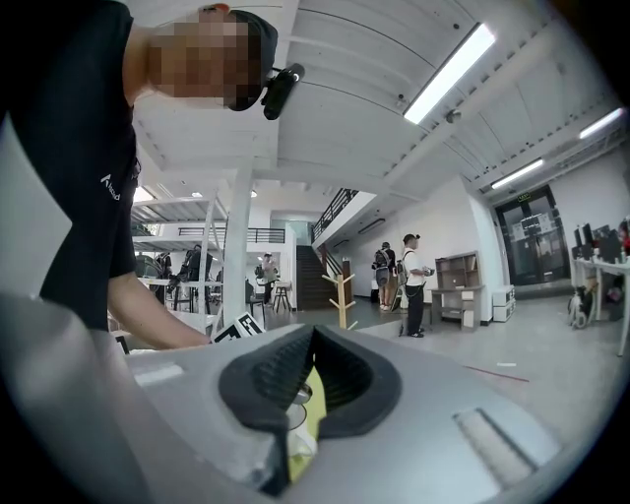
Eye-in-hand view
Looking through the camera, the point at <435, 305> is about 2.5 metres away.
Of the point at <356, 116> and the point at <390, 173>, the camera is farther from the point at <390, 173>.
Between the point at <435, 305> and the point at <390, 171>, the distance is 2.9 metres.
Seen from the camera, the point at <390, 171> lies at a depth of 2.6 metres.
